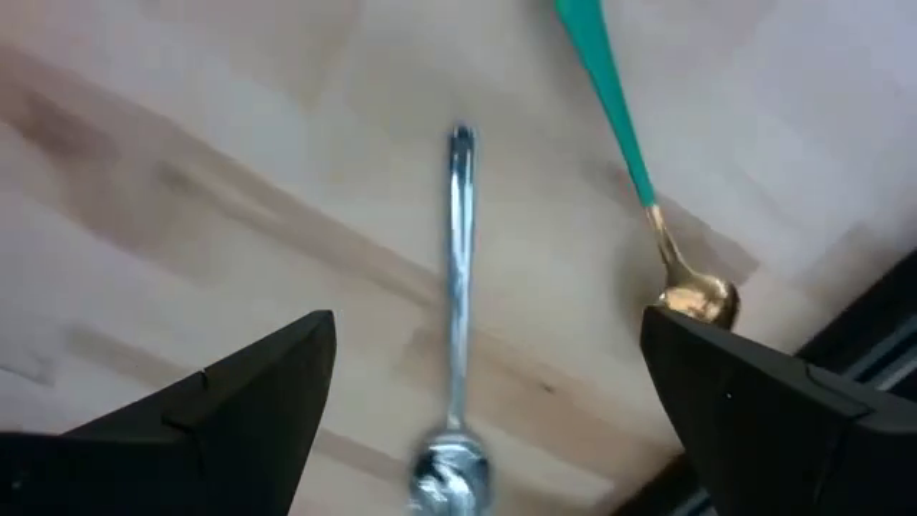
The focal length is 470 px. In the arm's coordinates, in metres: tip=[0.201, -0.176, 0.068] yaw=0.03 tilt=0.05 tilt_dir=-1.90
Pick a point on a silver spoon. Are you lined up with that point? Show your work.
Silver spoon: pixel (457, 300)
Going straight down, the gripper lands at: (486, 220)
Offset right in the image ≈ -0.011 m
Offset up in the image ≈ -0.035 m
Image right, in the arm's axes = (cos(yaw), sin(yaw)) = (cos(0.03), sin(0.03)) = (1.000, 0.030)
Image up, in the arm's axes = (-sin(yaw), cos(yaw)) = (-0.030, 1.000)
Move = offset right · image right + offset up · image up = -0.011 · (1.000, 0.030) + (-0.035) · (-0.030, 1.000) = (-0.010, -0.035) m
Target = tip + move = (0.201, -0.176) + (-0.010, -0.035) = (0.191, -0.211) m
Length of the move = √((-0.010)² + (-0.035)²) = 0.036 m
Lined up (within 0.02 m)? 0.036 ≥ 0.02, so no
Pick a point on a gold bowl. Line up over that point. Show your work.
Gold bowl: pixel (698, 297)
Going straight down, the gripper lands at: (486, 220)
Offset right in the image ≈ 0.087 m
Offset up in the image ≈ -0.031 m
Image right, in the arm's axes = (cos(yaw), sin(yaw)) = (cos(0.03), sin(0.03)) = (1.000, 0.030)
Image up, in the arm's axes = (-sin(yaw), cos(yaw)) = (-0.030, 1.000)
Move = offset right · image right + offset up · image up = 0.087 · (1.000, 0.030) + (-0.031) · (-0.030, 1.000) = (0.088, -0.028) m
Target = tip + move = (0.201, -0.176) + (0.088, -0.028) = (0.289, -0.204) m
Length of the move = √(0.088² + (-0.028)²) = 0.092 m
Lined up before moving (within 0.02 m)? 0.092 ≥ 0.02, so no
